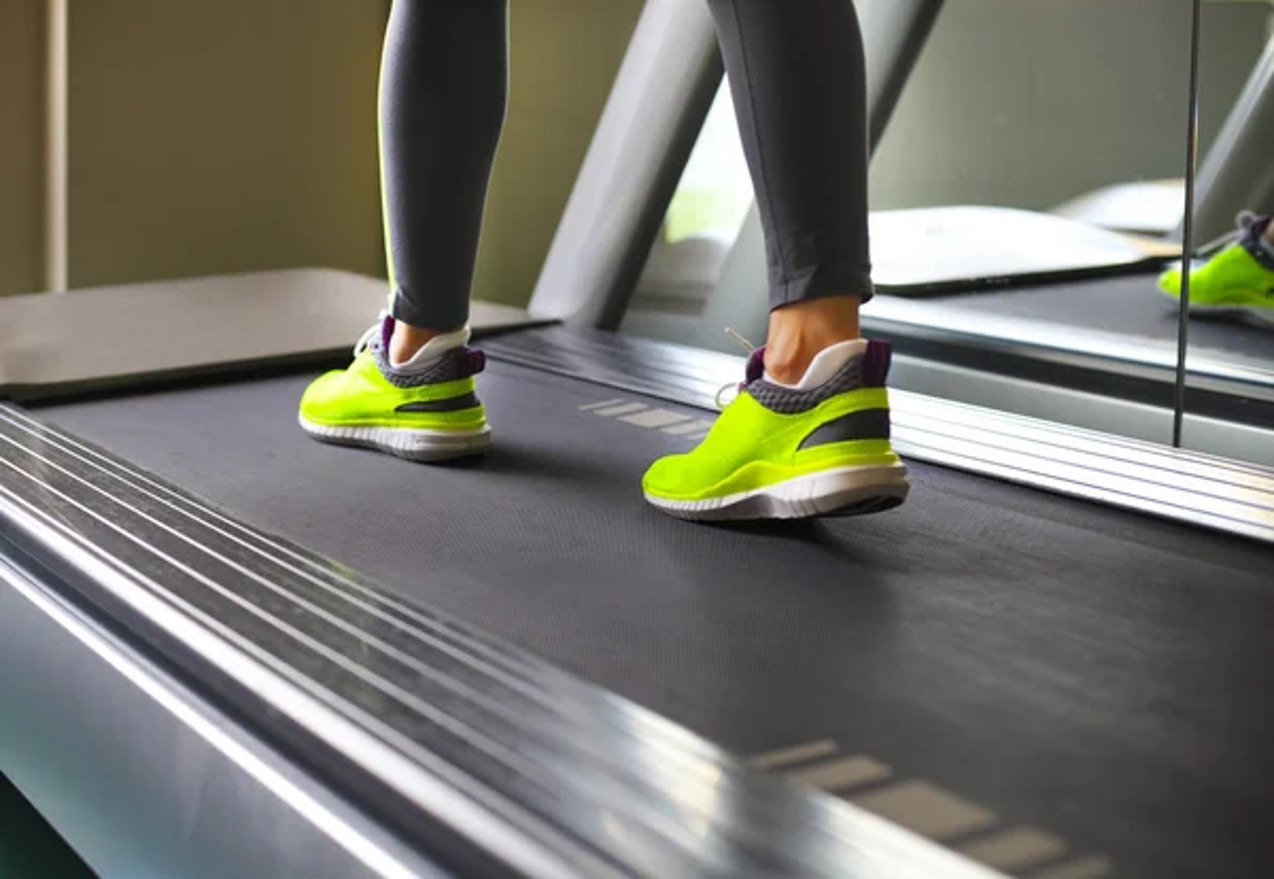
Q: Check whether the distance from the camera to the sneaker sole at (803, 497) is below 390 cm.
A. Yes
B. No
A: A.
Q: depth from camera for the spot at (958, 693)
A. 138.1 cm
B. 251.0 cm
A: A.
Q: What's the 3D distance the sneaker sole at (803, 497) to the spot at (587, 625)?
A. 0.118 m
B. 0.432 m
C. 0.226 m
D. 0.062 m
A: C.
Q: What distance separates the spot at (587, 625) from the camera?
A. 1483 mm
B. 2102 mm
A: A.
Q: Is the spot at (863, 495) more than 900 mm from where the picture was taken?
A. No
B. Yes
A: B.
